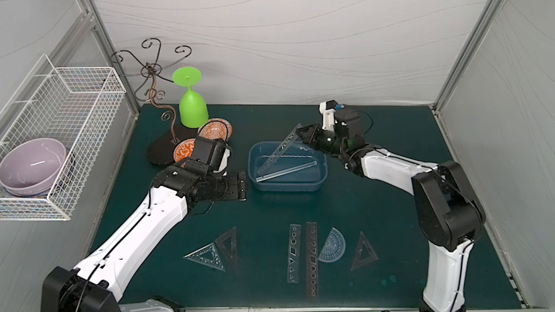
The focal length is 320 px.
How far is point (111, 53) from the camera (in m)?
1.05
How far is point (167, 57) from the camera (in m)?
0.91
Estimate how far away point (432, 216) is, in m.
0.54
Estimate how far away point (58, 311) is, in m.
0.41
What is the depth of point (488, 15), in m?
0.95
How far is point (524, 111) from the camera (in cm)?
85.2
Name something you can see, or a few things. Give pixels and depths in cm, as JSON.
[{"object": "short clear stencil ruler", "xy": [294, 238], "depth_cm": 90.5}, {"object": "brown tall triangle ruler", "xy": [227, 242], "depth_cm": 89.5}, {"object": "brown stencil ruler", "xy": [311, 227], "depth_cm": 92.5}, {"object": "clear protractor", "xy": [335, 245], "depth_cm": 89.0}, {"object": "metal wire cup stand", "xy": [161, 149], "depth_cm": 107.4}, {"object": "white wire basket", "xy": [38, 158], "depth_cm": 62.4}]
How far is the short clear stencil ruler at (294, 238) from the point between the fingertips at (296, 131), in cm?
31.2
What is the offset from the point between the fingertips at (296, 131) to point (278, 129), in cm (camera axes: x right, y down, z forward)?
-5.3, -0.9, 16.8
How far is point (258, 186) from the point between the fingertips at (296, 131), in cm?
21.0
